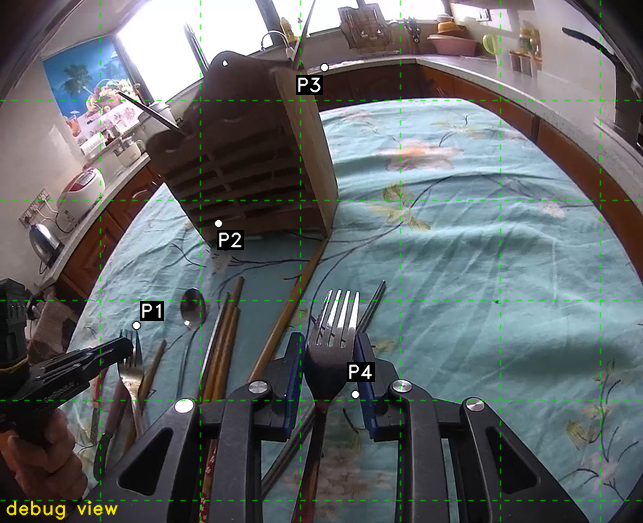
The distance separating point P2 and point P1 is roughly 14.2 cm.
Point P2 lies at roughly 20.6 cm from the camera.
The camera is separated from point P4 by 11.8 cm.
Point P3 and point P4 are 131.0 cm apart.
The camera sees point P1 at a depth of 20.0 cm.
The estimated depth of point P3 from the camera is 88.3 cm.
